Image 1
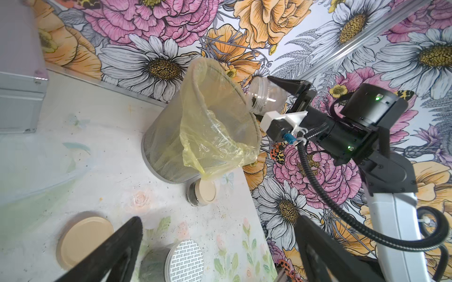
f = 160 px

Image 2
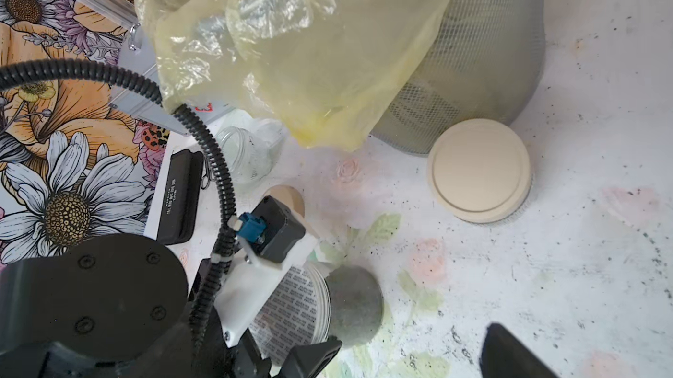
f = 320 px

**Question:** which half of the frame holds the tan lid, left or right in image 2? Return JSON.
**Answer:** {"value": "right"}

